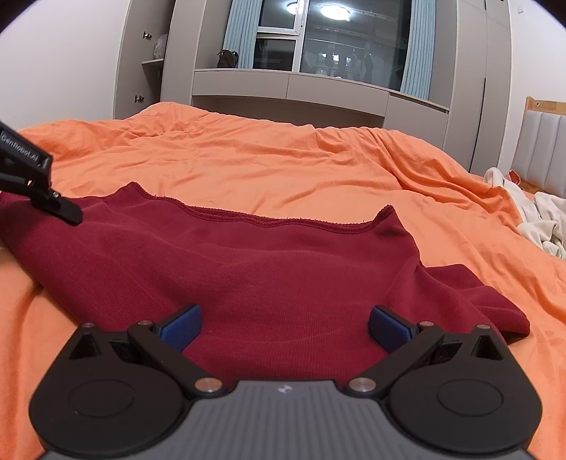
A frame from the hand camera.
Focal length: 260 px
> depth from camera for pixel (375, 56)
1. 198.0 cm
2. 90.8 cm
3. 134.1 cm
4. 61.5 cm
1
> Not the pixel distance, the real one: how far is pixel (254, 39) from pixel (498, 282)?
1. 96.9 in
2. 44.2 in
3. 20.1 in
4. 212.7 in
1
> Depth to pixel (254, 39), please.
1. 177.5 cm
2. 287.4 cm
1
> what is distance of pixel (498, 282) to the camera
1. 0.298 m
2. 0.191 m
1
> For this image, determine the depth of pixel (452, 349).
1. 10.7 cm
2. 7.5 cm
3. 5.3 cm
2
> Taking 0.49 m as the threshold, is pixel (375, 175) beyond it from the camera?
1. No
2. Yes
2
